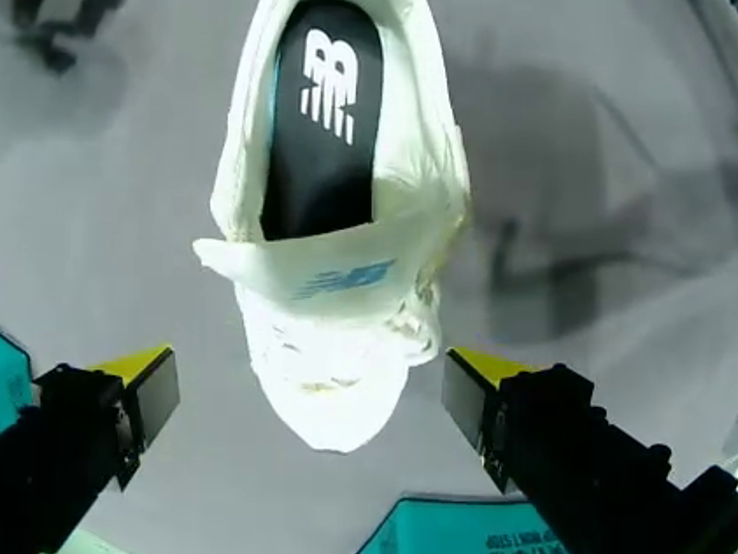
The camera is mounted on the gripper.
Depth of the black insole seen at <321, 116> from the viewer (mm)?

177

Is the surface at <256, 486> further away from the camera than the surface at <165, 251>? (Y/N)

Y.

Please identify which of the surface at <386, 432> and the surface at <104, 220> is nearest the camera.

surface at <104, 220>

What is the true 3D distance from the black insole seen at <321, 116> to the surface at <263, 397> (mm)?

208

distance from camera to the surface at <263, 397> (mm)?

270

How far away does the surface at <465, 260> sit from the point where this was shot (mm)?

246

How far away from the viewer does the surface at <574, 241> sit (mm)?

247

